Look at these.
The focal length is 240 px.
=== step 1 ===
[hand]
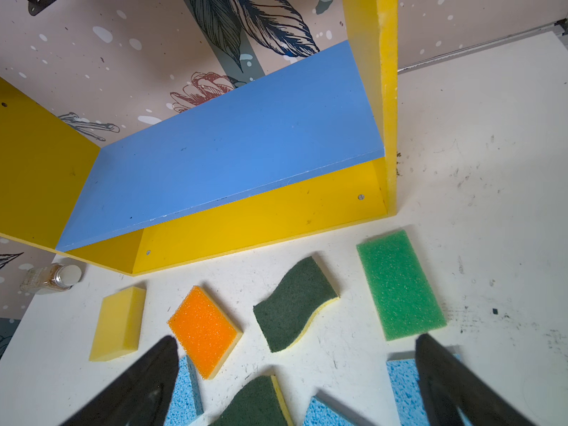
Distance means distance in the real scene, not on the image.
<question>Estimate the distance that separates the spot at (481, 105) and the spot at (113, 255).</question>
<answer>Approx. 68.6cm</answer>
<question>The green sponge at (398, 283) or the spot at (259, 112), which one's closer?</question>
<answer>The green sponge at (398, 283)</answer>
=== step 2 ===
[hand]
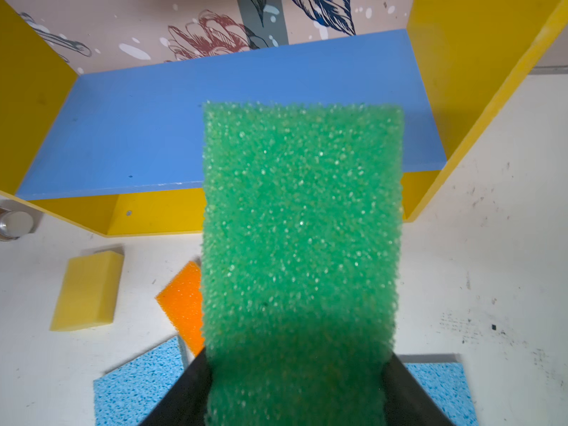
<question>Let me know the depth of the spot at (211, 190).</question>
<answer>Approx. 8.2cm</answer>
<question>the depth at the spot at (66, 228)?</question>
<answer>Approx. 45.9cm</answer>
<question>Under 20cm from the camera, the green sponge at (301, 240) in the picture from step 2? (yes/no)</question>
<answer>Yes</answer>
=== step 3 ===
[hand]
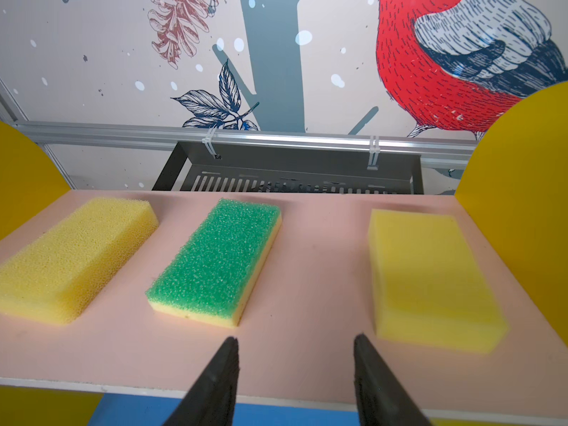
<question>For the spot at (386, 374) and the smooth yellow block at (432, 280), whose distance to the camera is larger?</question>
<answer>The smooth yellow block at (432, 280)</answer>
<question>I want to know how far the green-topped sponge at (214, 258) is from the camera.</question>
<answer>Approx. 19.7cm</answer>
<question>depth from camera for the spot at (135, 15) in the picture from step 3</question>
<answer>Approx. 39.1cm</answer>
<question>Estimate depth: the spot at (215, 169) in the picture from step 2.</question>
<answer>Approx. 8.1cm</answer>
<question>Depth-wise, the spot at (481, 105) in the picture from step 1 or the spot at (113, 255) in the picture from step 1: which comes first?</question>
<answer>The spot at (481, 105) in the picture from step 1</answer>
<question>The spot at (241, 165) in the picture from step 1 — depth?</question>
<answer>Approx. 30.4cm</answer>
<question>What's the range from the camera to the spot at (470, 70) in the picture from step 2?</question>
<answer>Approx. 17.9cm</answer>
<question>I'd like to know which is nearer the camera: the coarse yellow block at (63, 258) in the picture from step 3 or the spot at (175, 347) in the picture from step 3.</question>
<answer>The spot at (175, 347) in the picture from step 3</answer>
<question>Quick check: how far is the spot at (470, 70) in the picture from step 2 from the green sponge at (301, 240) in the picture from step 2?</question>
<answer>Approx. 20.7cm</answer>
